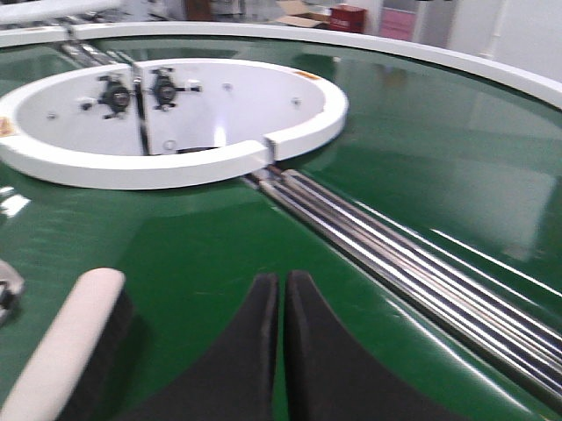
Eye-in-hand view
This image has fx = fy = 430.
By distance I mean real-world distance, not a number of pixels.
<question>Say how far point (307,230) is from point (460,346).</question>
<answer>0.212 meters</answer>
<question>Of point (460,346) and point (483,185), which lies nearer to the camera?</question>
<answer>Point (460,346)</answer>
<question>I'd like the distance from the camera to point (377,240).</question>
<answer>0.524 meters</answer>
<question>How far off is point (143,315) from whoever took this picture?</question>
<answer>0.405 meters</answer>
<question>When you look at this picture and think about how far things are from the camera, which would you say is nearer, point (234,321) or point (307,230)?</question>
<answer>Point (234,321)</answer>
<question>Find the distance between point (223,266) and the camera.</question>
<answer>0.467 meters</answer>
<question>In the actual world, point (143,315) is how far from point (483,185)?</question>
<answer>0.511 meters</answer>
